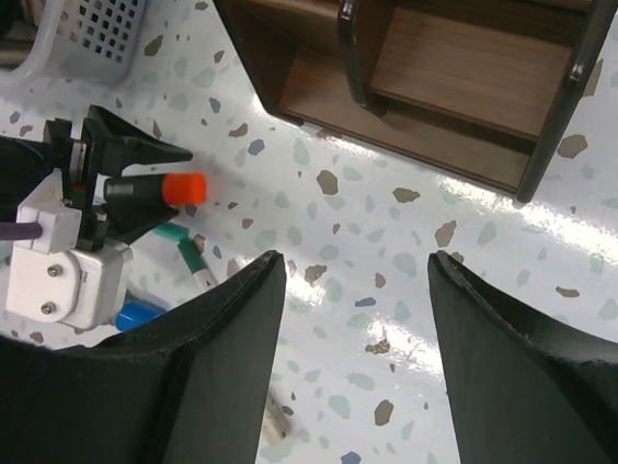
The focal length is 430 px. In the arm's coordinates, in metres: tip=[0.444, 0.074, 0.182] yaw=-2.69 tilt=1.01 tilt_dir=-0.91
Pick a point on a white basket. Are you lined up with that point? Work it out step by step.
White basket: at (93, 11)
Where the gripper would land if lowered vertically: (429, 254)
Gap right in the image ≈ -0.246 m
Gap up in the image ≈ 0.186 m
Image right, in the arm's axes = (cos(yaw), sin(yaw)) = (cos(-2.69), sin(-2.69)) = (-0.900, -0.436)
Image up, in the arm's axes = (-sin(yaw), cos(yaw)) = (0.436, -0.900)
Move = gap right · image right + gap up · image up = -0.246 · (-0.900, -0.436) + 0.186 · (0.436, -0.900) = (0.302, -0.060) m
Target = tip + move = (0.444, 0.074) + (0.302, -0.060) = (0.746, 0.014) m
Distance to move = √(0.302² + (-0.060)²) = 0.308 m
Lined up (within 0.02 m)? 0.308 ≥ 0.02, so no
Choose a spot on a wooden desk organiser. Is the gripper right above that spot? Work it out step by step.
Wooden desk organiser: at (432, 53)
Where the gripper would land if lowered vertically: (429, 254)
Gap right in the image ≈ 0.017 m
Gap up in the image ≈ 0.106 m
Image right, in the arm's axes = (cos(yaw), sin(yaw)) = (cos(-2.69), sin(-2.69)) = (-0.900, -0.436)
Image up, in the arm's axes = (-sin(yaw), cos(yaw)) = (0.436, -0.900)
Move = gap right · image right + gap up · image up = 0.017 · (-0.900, -0.436) + 0.106 · (0.436, -0.900) = (0.031, -0.103) m
Target = tip + move = (0.444, 0.074) + (0.031, -0.103) = (0.475, -0.029) m
Distance to move = √(0.031² + (-0.103)²) = 0.108 m
Lined up (within 0.02 m)? 0.108 ≥ 0.02, so no
